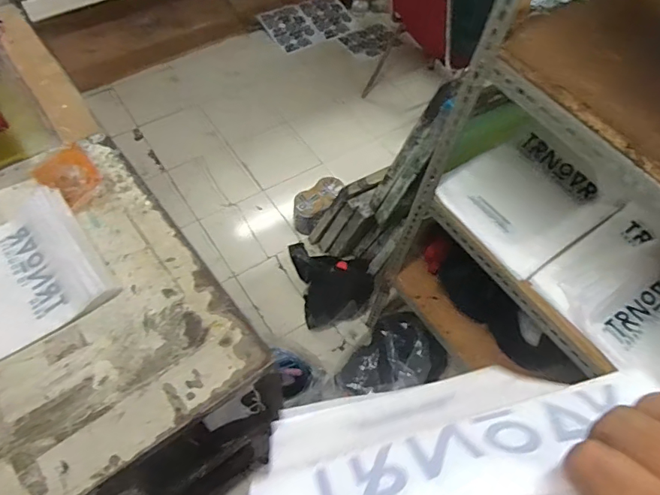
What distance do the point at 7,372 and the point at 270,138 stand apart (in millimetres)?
1611

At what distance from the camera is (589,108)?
64.8 cm

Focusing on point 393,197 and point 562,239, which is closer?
point 562,239

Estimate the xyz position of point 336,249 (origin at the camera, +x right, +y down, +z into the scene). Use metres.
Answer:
(0.022, 0.011, 1.678)

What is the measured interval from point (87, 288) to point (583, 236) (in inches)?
36.27

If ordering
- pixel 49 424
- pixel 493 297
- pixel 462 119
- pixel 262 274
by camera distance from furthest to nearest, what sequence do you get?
pixel 262 274
pixel 493 297
pixel 462 119
pixel 49 424

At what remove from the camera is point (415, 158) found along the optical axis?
106.7 centimetres

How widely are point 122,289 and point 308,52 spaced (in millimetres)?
1918

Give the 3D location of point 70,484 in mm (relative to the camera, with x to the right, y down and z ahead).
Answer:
(-351, 322, 613)

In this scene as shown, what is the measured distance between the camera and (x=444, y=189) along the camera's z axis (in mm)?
980

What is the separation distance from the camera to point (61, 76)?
1.04 m

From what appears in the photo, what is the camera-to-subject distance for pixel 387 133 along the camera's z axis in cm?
225.2

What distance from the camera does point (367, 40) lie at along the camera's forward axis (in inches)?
98.29

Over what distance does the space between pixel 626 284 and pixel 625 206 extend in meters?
0.19

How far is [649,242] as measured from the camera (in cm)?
93.2

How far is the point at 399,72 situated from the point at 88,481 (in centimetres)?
224.8

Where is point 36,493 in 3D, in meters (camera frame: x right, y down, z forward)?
(-0.392, 0.330, 0.602)

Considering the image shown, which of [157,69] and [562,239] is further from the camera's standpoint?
[157,69]

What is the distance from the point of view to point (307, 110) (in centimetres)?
225.5

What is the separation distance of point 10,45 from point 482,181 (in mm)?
1092

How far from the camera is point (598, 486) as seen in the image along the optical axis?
0.511 feet

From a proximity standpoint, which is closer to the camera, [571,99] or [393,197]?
[571,99]

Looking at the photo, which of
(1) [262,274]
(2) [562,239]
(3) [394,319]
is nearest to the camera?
(2) [562,239]
